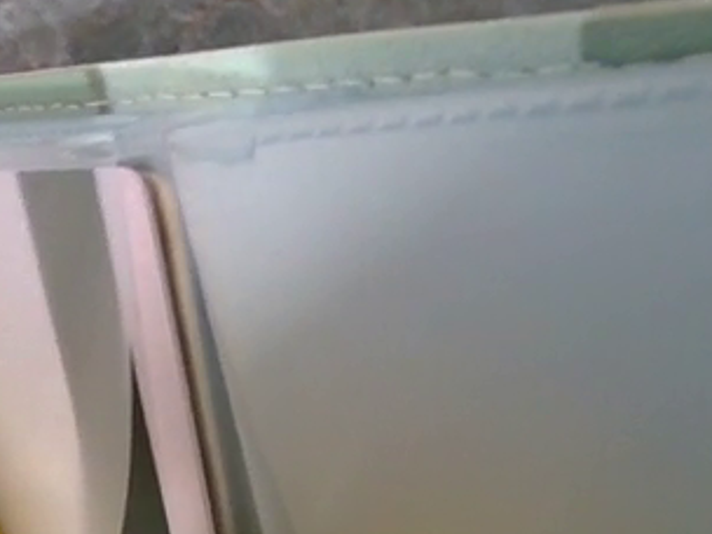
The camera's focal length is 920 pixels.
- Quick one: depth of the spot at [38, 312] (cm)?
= 9.2
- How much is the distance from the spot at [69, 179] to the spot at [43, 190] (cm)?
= 0.4
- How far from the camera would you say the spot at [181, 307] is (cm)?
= 8.3
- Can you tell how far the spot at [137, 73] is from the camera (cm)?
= 8.9
